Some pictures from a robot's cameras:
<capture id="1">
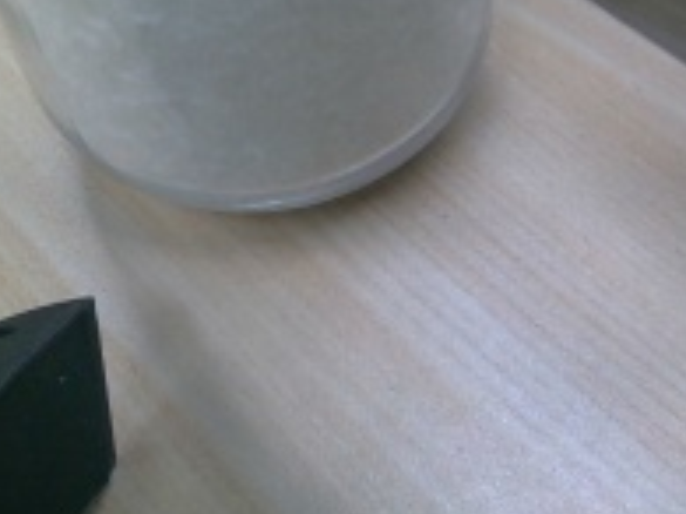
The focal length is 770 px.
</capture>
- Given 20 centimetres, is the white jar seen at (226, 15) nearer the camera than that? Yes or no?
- yes
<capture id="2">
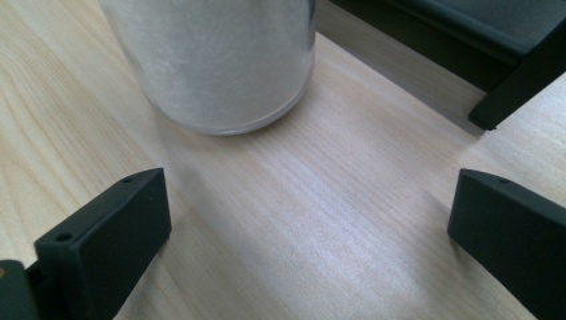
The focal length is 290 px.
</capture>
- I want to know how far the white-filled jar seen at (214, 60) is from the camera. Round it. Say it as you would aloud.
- eleven centimetres
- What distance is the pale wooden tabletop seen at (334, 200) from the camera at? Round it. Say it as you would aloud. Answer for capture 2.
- fourteen centimetres
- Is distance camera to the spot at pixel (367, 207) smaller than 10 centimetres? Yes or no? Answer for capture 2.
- no
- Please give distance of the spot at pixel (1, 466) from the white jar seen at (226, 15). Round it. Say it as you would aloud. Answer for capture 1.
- six centimetres
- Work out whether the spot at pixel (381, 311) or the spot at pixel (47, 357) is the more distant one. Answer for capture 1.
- the spot at pixel (381, 311)
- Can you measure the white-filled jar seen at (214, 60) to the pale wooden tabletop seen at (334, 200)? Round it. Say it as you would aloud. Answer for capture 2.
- eight centimetres
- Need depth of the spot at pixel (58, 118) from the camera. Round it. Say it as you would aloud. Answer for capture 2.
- sixteen centimetres
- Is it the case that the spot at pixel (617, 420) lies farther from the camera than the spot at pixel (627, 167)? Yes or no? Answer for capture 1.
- no
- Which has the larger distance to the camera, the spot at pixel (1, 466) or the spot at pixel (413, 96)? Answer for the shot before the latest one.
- the spot at pixel (413, 96)
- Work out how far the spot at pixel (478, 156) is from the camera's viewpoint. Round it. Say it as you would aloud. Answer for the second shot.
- fifteen centimetres
